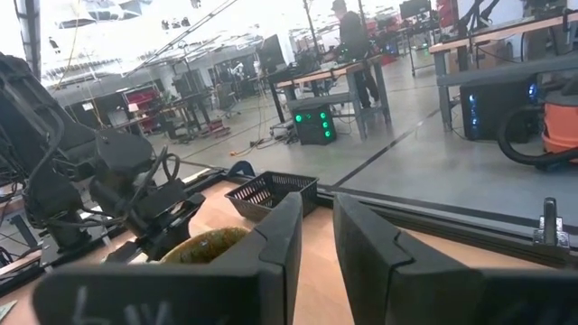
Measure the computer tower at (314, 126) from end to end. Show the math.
Actual size ≈ 51.4 cm
Edge pixels: (310, 107), (319, 144)
Size in the image = √((319 - 310)² + (144 - 107)²) = 38 px
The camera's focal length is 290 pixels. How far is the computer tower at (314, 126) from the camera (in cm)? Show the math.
Depth = focal length · actual size / size in the image = 290 · 51.4 / 38 = 392.3 cm
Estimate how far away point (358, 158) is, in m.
3.08
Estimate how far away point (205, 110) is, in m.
4.99
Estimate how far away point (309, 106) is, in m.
3.82
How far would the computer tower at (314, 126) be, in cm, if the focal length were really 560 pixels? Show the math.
Depth = focal length · actual size / size in the image = 560 · 51.4 / 38 = 757.5 cm
